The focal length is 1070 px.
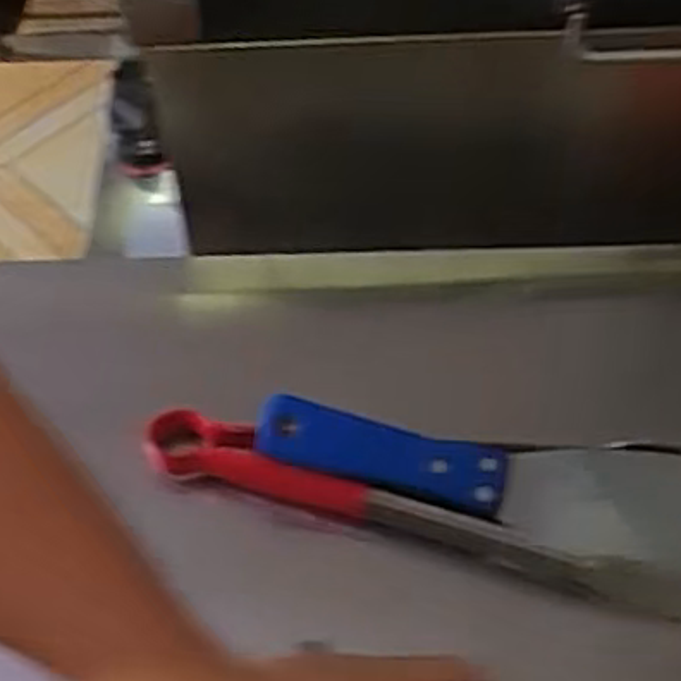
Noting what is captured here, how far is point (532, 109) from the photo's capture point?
62.2cm

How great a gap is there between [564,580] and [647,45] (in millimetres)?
285

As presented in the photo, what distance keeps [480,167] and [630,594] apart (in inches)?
10.73

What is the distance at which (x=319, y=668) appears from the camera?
0.445m

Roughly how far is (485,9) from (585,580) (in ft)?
0.969

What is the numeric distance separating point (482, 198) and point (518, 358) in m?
0.136

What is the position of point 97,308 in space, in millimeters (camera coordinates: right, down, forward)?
(-167, -22, 726)

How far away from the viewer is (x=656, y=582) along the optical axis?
501 millimetres

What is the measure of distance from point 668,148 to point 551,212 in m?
0.082

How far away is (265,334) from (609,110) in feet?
0.921

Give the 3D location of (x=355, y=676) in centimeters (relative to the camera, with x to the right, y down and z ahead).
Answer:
(0.5, 13.6, 44.6)

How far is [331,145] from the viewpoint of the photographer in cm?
64.7

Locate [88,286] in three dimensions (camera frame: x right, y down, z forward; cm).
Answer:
(-16.5, -3.6, 68.9)

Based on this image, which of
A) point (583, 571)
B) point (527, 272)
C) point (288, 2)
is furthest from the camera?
point (527, 272)

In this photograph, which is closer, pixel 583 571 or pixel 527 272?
pixel 583 571

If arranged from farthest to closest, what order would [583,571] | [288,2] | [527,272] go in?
[527,272] > [288,2] > [583,571]

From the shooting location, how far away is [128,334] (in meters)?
0.751

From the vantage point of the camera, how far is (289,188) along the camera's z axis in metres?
0.676

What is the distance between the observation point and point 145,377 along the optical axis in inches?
30.38

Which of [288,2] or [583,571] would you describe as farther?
[288,2]

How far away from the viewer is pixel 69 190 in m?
1.693

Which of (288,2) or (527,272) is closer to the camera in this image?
(288,2)

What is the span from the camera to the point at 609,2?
57.2 cm
